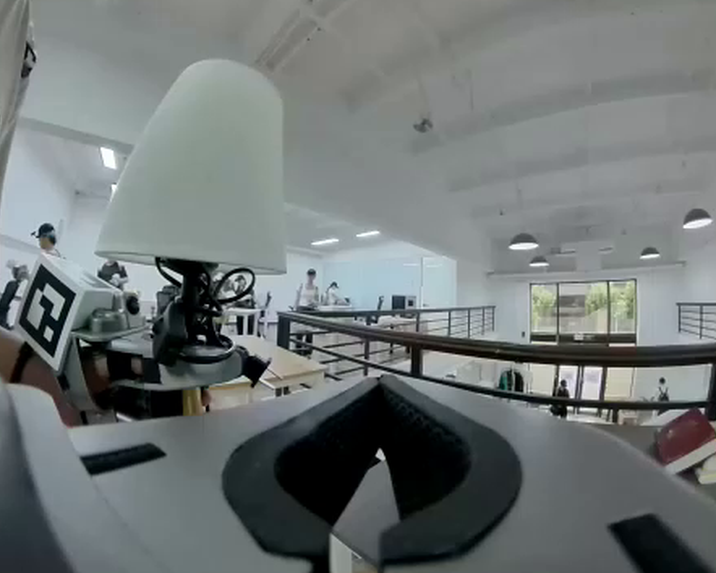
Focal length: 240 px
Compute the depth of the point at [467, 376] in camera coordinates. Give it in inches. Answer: 323 in
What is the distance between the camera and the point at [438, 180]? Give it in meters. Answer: 4.53 m
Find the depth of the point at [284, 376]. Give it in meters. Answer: 1.37 m
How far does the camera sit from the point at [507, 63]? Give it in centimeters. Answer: 174 cm
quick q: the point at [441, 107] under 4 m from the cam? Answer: yes
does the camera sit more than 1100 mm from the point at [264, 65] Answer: yes
